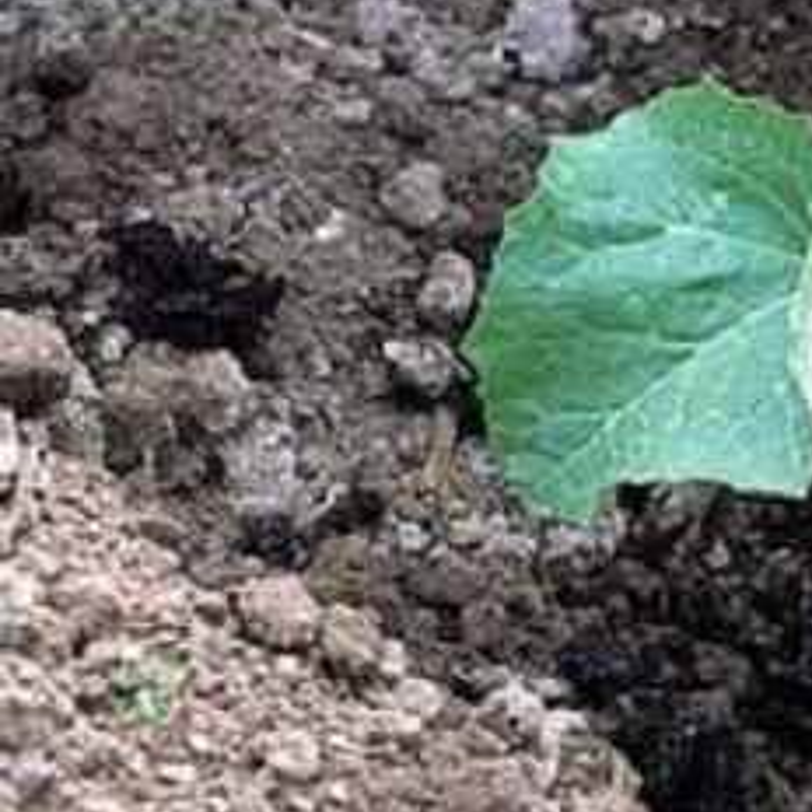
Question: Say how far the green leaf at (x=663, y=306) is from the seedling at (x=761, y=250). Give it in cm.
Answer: approx 2.2 cm

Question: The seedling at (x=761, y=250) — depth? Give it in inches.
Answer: Roughly 43.8 in from the viewpoint.

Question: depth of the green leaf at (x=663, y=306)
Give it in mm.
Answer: It's 1101 mm away.

